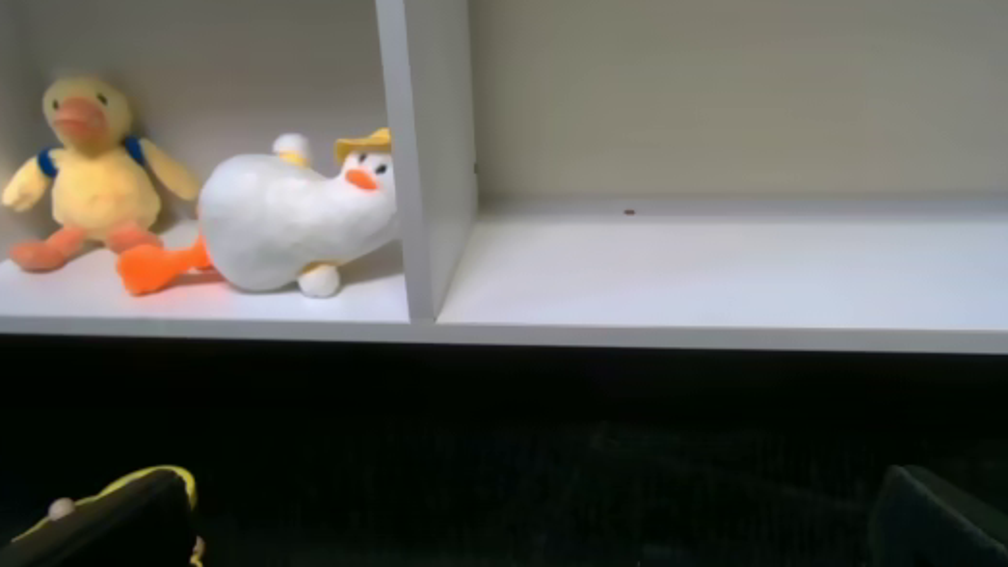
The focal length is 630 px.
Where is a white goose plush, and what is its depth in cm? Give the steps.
Pixel: (291, 220)
Endpoints: (252, 155), (260, 290)
Size in pixels = √((260 - 252)² + (290 - 155)²) = 135 px
True size ≈ 7.4 cm
Distance = focal length × true size / size in pixels = 630 × 7.4 / 135 = 34.5 cm
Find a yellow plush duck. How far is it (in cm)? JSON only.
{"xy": [106, 203], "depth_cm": 41.7}
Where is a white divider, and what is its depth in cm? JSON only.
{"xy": [428, 124], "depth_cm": 30.8}
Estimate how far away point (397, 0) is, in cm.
25.8
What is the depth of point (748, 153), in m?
0.468
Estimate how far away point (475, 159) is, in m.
0.459
